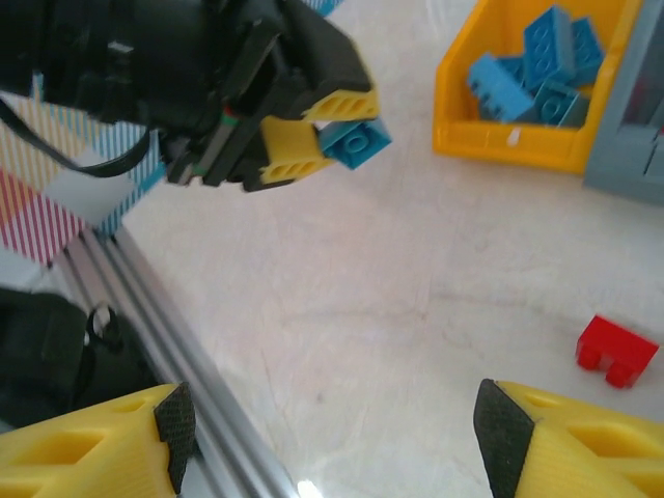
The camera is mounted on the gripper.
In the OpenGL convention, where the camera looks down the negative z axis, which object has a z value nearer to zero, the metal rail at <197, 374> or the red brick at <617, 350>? The red brick.
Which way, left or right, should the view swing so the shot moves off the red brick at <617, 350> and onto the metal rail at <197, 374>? Left.
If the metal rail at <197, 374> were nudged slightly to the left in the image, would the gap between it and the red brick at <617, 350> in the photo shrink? No.
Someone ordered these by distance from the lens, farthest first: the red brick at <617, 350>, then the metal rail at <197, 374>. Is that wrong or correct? Wrong.
